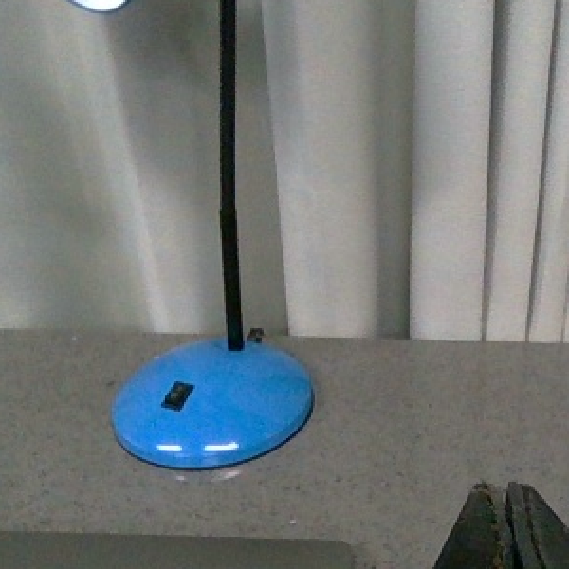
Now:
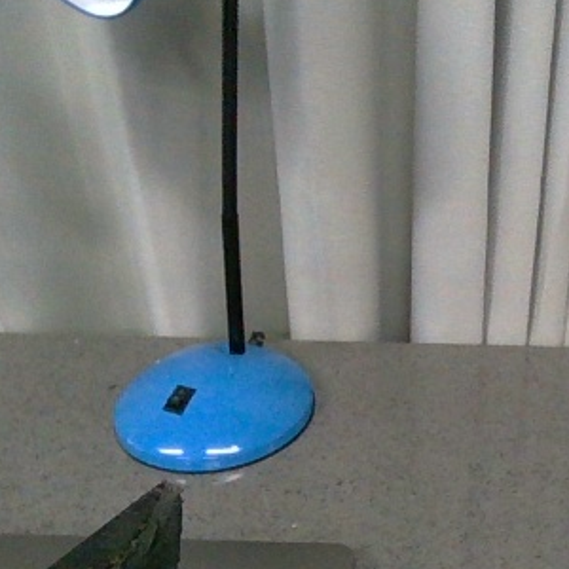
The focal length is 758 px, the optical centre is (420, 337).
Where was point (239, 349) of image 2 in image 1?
[238, 346]
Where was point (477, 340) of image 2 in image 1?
[475, 336]
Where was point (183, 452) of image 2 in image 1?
[181, 448]
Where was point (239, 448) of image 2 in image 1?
[238, 444]
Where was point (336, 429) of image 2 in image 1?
[335, 426]
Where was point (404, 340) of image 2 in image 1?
[403, 336]
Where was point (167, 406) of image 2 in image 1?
[166, 403]
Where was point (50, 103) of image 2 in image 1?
[47, 99]
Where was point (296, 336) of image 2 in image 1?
[295, 332]
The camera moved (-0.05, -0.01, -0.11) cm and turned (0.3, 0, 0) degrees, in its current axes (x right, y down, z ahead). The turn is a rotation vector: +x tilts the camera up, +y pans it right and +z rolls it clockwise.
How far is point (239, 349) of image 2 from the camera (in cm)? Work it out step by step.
In image 1: (238, 346)
Lens distortion: small
With the camera's turn undone = (238, 346) rotated by (-0.3, 0, 0) degrees = (238, 350)
Shift in x = 238 - 239 = -1 px, too small to triangulate
Depth: about 55.8 cm
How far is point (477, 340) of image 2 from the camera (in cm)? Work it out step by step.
In image 1: (475, 336)
Lens distortion: small
With the camera's turn undone = (475, 336) rotated by (-0.3, 0, 0) degrees = (475, 340)
Shift in x = 475 - 477 = -2 px, too small to triangulate
Depth: about 63.0 cm
